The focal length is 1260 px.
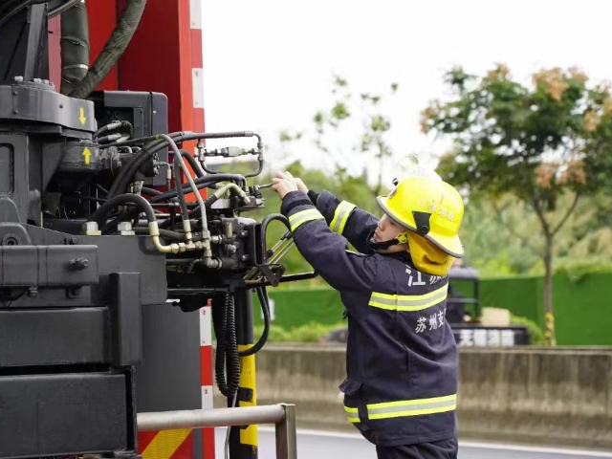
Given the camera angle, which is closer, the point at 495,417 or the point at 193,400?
the point at 193,400

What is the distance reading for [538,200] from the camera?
19875 millimetres

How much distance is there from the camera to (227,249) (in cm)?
432

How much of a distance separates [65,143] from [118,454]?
100 cm

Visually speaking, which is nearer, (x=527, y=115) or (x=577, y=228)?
(x=527, y=115)

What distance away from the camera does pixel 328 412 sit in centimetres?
1393

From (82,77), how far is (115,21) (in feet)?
2.51

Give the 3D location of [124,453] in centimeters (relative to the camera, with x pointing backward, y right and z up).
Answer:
(-363, -52, -65)

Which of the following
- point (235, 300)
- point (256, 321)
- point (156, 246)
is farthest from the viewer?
point (256, 321)

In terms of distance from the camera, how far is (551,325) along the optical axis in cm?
1923

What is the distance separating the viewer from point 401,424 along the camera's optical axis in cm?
449

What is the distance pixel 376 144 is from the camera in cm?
2586

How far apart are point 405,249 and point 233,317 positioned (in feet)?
2.31

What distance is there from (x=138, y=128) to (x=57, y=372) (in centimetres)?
131

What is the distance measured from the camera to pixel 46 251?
3.57 meters

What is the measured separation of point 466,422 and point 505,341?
6.70m

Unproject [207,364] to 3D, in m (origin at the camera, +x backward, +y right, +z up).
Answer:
(-5.36, -0.42, -0.58)

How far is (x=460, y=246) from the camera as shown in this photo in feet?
15.4

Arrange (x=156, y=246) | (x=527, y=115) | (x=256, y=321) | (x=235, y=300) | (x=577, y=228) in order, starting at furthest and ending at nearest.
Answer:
(x=577, y=228) → (x=256, y=321) → (x=527, y=115) → (x=235, y=300) → (x=156, y=246)

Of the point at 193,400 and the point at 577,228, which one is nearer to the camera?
the point at 193,400

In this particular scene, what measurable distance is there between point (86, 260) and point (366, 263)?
1315 millimetres

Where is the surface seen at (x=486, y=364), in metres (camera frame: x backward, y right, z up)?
(-12.36, 1.77, -1.33)

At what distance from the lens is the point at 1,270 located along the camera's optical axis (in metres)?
3.51
